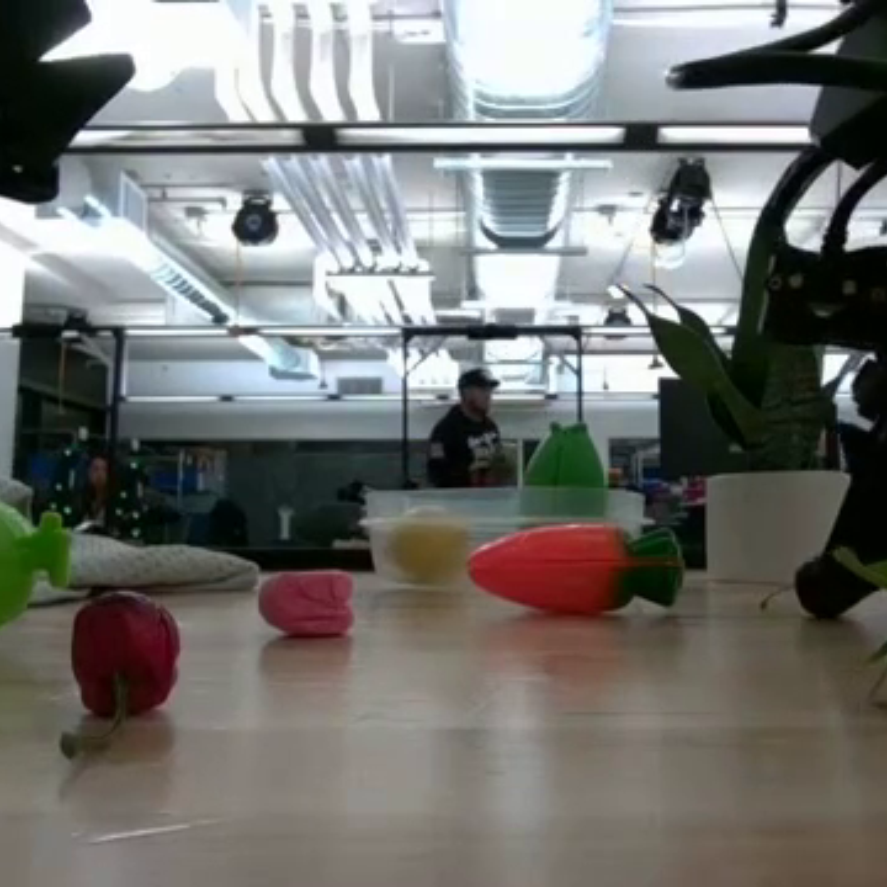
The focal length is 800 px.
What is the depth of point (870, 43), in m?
0.261
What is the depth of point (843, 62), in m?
0.273
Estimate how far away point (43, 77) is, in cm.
41.0
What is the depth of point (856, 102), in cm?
25.4
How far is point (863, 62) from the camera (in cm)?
26.0
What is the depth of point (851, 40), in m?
0.280
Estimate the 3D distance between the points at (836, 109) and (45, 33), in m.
0.332
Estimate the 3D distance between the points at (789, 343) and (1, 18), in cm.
37.0
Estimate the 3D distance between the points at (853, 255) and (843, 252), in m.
0.003
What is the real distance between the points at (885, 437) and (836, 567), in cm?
8.3
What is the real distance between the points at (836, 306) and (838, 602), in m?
0.110
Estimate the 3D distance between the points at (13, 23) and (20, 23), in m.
0.003
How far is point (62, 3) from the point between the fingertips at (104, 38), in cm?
3.0
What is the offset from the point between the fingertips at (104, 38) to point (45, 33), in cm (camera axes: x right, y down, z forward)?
-1.0, 1.4, -3.2
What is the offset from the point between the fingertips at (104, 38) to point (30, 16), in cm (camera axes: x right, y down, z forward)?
-1.5, 0.7, -3.4
